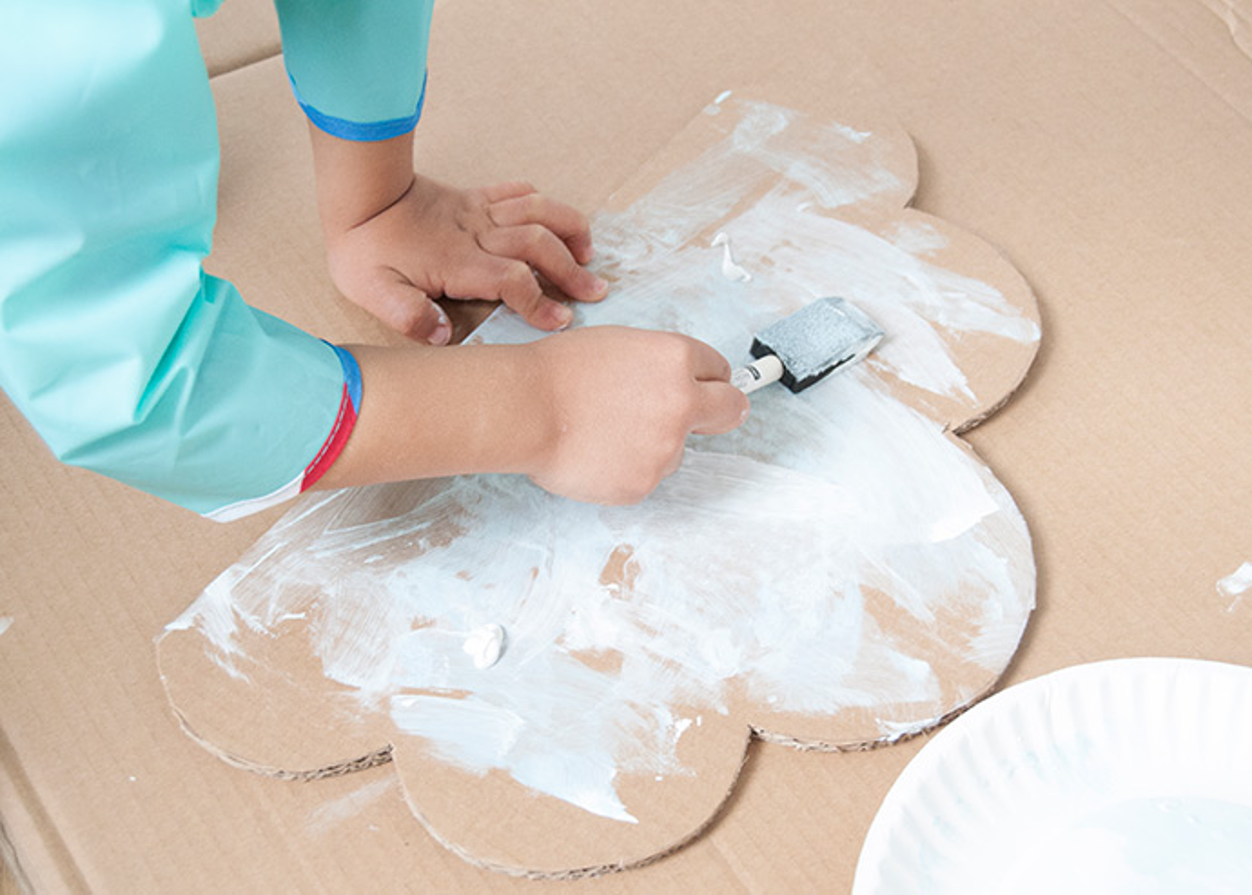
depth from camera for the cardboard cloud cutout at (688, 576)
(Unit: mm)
around 772 millimeters

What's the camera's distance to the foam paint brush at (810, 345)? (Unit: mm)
around 816 millimeters

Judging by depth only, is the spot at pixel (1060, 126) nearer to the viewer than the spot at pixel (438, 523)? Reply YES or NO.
NO

